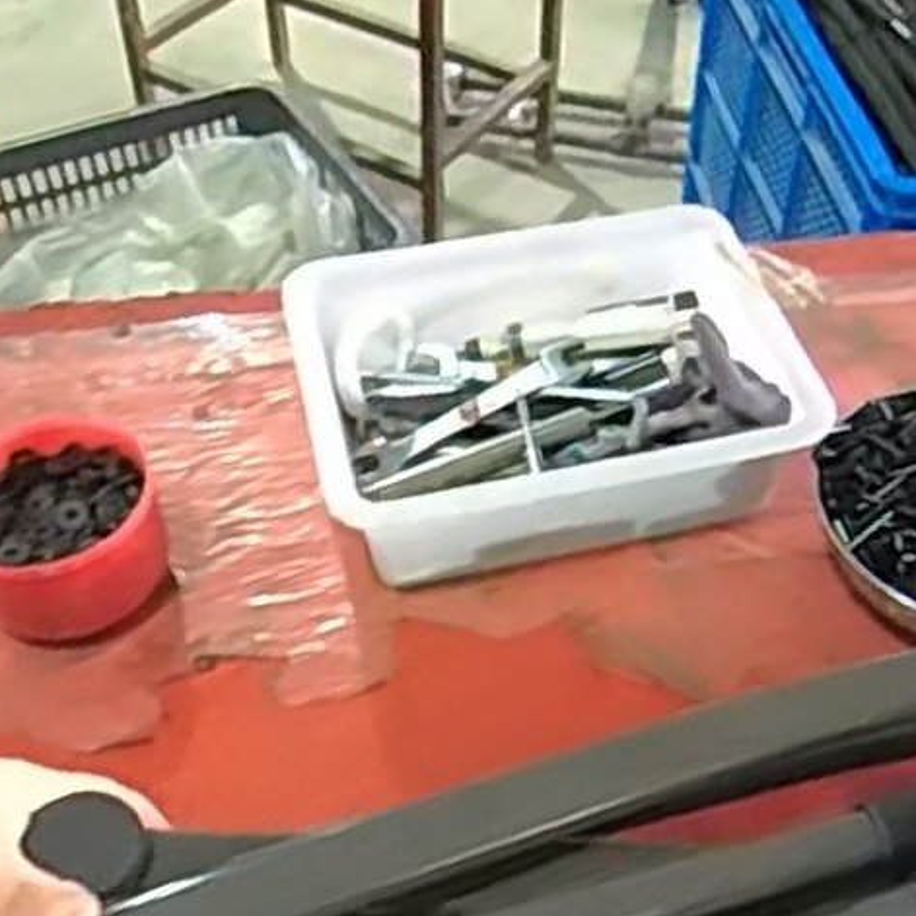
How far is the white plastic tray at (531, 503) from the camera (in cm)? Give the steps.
Opposite edges: (308, 438), (800, 340)
Physical span ≈ 25.8 cm
Span in pixels = √((800 - 308)² + (438 - 340)²) = 502 px
Focal length ≈ 1360 px
Distance from the camera = focal length × physical span / span in pixels = 1360 × 25.8 / 502 = 69.9 cm
